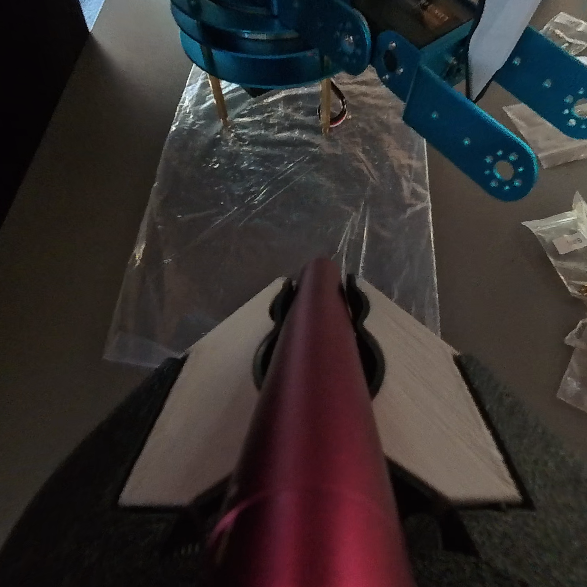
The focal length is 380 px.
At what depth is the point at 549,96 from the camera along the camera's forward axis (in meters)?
0.165

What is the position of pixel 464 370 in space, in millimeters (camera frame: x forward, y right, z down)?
(86, 41, 18)

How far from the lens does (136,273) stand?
0.228 meters

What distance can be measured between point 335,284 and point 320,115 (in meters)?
0.190

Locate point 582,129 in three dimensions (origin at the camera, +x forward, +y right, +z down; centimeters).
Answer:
(16.1, 12.6, -7.1)

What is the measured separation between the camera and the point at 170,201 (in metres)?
0.253

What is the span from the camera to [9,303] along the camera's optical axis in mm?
225

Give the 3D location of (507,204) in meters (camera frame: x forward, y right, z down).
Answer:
(0.234, 0.136, -0.055)

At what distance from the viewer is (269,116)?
0.285 meters

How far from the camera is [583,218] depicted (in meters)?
0.214

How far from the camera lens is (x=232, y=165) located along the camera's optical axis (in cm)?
26.5

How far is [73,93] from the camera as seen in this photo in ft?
1.018

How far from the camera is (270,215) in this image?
0.795ft
